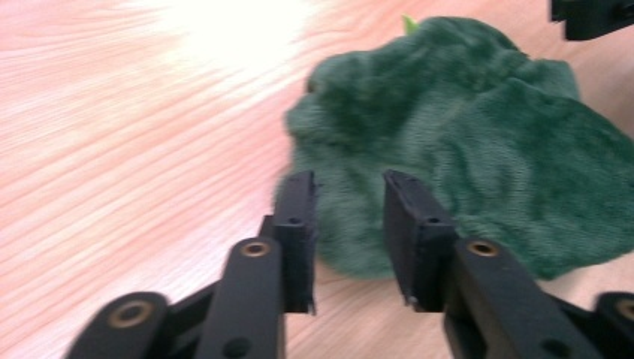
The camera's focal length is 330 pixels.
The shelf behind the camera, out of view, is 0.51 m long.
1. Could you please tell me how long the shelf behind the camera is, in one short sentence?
The shelf is 0.51 m long.
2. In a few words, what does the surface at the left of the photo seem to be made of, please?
Wood or wood-look laminate
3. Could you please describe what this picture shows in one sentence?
A black robotic gripper with its jaws open is in front of a crumpled, fuzzy dark green cloth lying on a light wood-grain surface.
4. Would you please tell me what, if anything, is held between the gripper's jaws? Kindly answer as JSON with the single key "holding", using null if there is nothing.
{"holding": null}
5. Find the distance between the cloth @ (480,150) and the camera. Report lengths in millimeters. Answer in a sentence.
The cloth @ (480,150) is at a depth of 155 millimeters.
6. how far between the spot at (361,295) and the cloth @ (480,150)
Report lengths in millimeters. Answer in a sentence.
As the crow flies, the spot at (361,295) to the cloth @ (480,150) is 90 millimeters.
